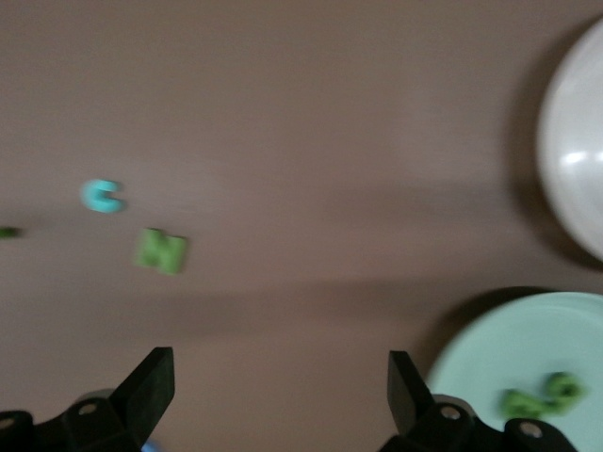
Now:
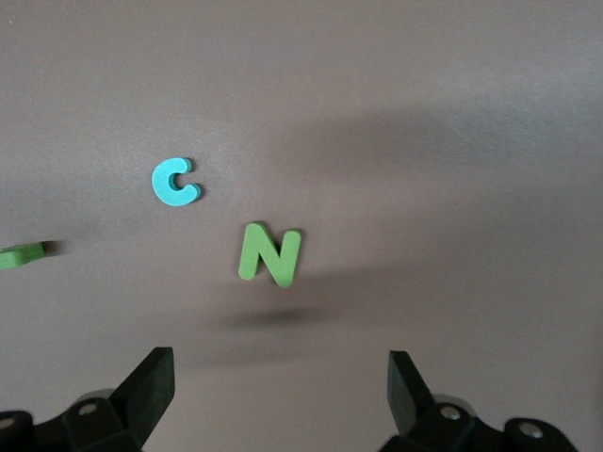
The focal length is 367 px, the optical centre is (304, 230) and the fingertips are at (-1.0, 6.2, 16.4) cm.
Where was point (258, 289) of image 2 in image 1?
[152, 274]
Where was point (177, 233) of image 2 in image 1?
[100, 231]
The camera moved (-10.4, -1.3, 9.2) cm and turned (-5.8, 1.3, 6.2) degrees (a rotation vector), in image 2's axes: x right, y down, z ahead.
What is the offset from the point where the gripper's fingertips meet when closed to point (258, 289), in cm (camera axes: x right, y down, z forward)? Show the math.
Same point in image 1: (152, 274)
Lens distortion: small
With the camera's turn undone = (152, 274) rotated by (5.8, -1.3, -6.2) degrees = (147, 254)
Parallax in x = 147 - 258 = -111 px
Pixels from centre = 147 - 304 = -157 px
Depth = (focal length * move right - pixels from centre * move ahead) / parallax = (367 * (-10.4) - (-157) * 9.2) / (-111) = (-3816.8 - (-1444.4)) / (-111) = -2372.4 / (-111) = 21.4 cm
Right of the camera = (x - centre x) * depth / focal length = (258 - 304) * 21.4 / 367 = -2.7 cm
Down from the camera = (y - centre y) * depth / focal length = (289 - 230) * 21.4 / 367 = 3.4 cm
From the fingertips = (right, down, depth) - fingertips = (-2.7, 3.4, 21.4) - (-1.0, 6.2, 16.4) = (-1.7, -2.8, 5.0) cm
Between the fingers? no
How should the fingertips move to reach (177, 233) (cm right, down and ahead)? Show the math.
Same point in image 1: (100, 231)
Lens distortion: small
With the camera's turn undone = (100, 231) rotated by (5.8, -1.3, -6.2) degrees = (88, 216)
Parallax in x = 88 - 177 = -89 px
Pixels from centre = 88 - 304 = -216 px
Depth = (focal length * move right - pixels from centre * move ahead) / parallax = (367 * (-10.4) - (-216) * 9.2) / (-89) = (-3816.8 - (-1987.2)) / (-89) = -1829.6 / (-89) = 20.6 cm
Right of the camera = (x - centre x) * depth / focal length = (177 - 304) * 20.6 / 367 = -7.1 cm
Down from the camera = (y - centre y) * depth / focal length = (233 - 230) * 20.6 / 367 = 0.2 cm
From the fingertips = (right, down, depth) - fingertips = (-7.1, 0.2, 20.6) - (-1.0, 6.2, 16.4) = (-6.1, -6.0, 4.2) cm
Between the fingers? no
